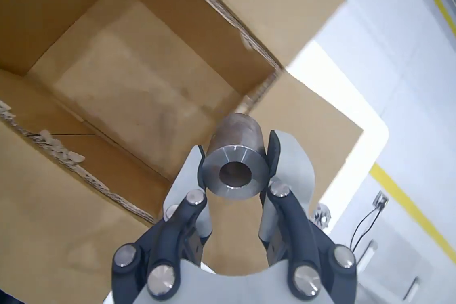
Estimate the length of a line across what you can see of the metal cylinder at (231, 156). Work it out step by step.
Real span ≈ 3.2 cm
Edges: (205, 156), (265, 156)
Apparent span = 265 − 205 = 60 px
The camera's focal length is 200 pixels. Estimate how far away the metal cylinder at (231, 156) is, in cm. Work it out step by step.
Distance from the camera = focal length × real span / apparent span = 200 × 3.2 / 60 = 10.7 cm
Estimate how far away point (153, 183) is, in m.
0.310
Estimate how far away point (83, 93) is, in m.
0.306
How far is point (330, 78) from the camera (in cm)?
46.0
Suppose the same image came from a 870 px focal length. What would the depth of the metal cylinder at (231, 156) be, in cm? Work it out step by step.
Distance from the camera = focal length × real span / apparent span = 870 × 3.2 / 60 = 46.4 cm
